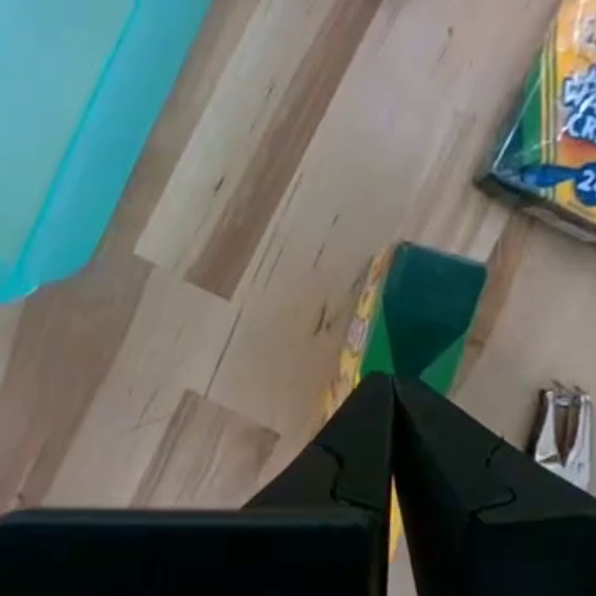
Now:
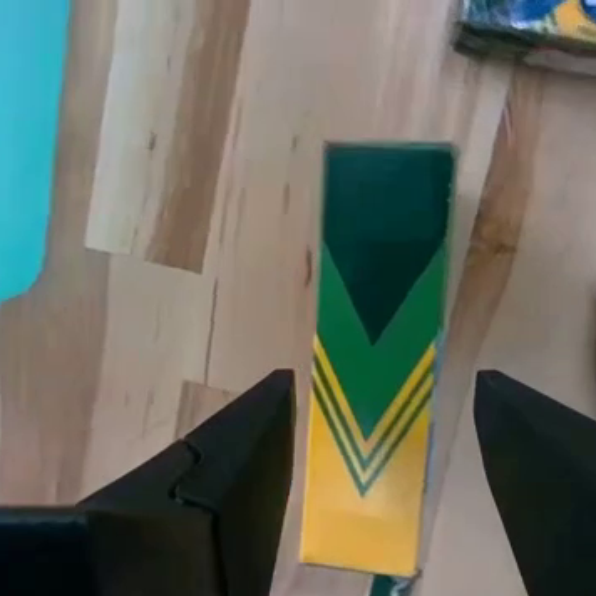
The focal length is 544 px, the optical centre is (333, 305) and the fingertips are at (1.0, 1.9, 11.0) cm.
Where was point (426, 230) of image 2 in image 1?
[456, 321]
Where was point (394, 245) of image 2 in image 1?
[431, 325]
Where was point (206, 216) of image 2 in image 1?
[248, 255]
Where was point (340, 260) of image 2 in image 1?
[391, 325]
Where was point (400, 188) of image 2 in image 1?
[447, 287]
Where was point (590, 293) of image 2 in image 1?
[530, 392]
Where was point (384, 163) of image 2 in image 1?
[440, 266]
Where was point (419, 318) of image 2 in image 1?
[436, 382]
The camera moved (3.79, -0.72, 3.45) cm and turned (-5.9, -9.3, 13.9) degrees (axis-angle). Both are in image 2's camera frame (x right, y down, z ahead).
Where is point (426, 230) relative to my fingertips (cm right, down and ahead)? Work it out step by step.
Same point in image 1: (456, 321)
Lens distortion: small
Corrected for the turn = (456, 321) rotated by (5.9, 9.3, -13.9) degrees = (547, 222)
Disparity in x = 547 - 426 = 121 px
Pixels from centre = 547 - 333 = 214 px
Depth = (focal length * move right - pixels from centre * move ahead) / disparity = (544 * 3.79 - 214 * 3.45) / 121 = (2061.76 - 738.3) / 121 = 1323.46 / 121 = 10.9 cm
Right of the camera = (x - centre x) * depth / focal length = (426 - 333) * 10.9 / 544 = 1.9 cm
Down from the camera = (y - centre y) * depth / focal length = (230 - 305) * 10.9 / 544 = -1.5 cm
Offset = (right, down, depth) - fingertips = (1.9, -1.5, 10.9) - (1.0, 1.9, 11.0) = (0.9, -3.4, -0.1) cm
Between the fingers? no
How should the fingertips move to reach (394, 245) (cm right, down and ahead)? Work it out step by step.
Same point in image 1: (431, 325)
Lens distortion: small
Corrected for the turn = (431, 325) rotated by (5.9, 9.3, -13.9) degrees = (521, 233)
Disparity in x = 521 - 394 = 127 px
Pixels from centre = 521 - 333 = 188 px
Depth = (focal length * move right - pixels from centre * move ahead) / disparity = (544 * 3.79 - 188 * 3.45) / 127 = (2061.76 - 648.6) / 127 = 1413.16 / 127 = 11.1 cm
Right of the camera = (x - centre x) * depth / focal length = (394 - 333) * 11.1 / 544 = 1.2 cm
Down from the camera = (y - centre y) * depth / focal length = (245 - 305) * 11.1 / 544 = -1.2 cm
Offset = (right, down, depth) - fingertips = (1.2, -1.2, 11.1) - (1.0, 1.9, 11.0) = (0.2, -3.1, 0.1) cm
Between the fingers? no
